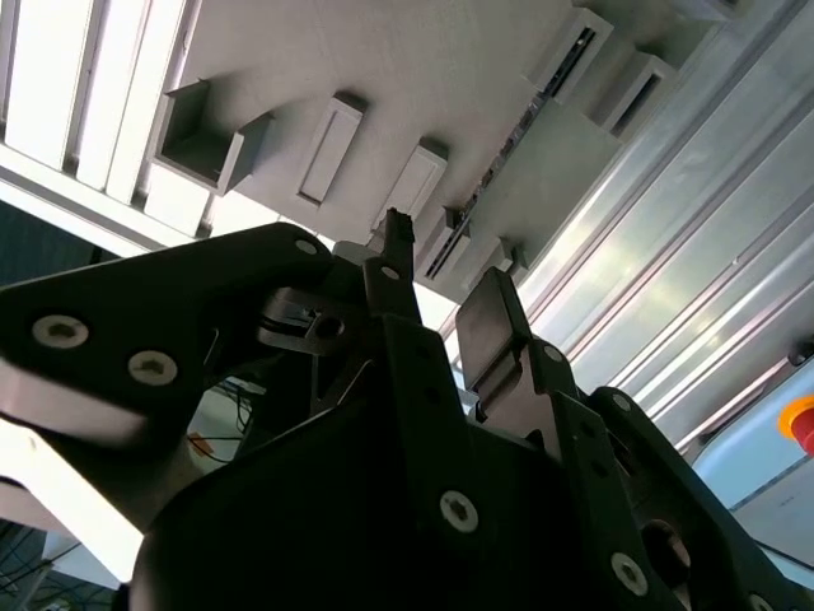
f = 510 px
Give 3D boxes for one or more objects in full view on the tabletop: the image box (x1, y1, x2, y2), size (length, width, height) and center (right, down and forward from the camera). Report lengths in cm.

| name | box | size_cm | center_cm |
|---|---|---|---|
| gray rectangular block | [528, 8, 613, 102] | [3.5, 1.9, 2.6] | [6.9, -11.2, 22.0] |
| gray rectangular block | [590, 52, 675, 141] | [3.4, 1.8, 2.7] | [10.0, -9.7, 22.8] |
| gray open box | [153, 80, 272, 196] | [4.2, 3.7, 3.7] | [-9.2, -8.1, 24.0] |

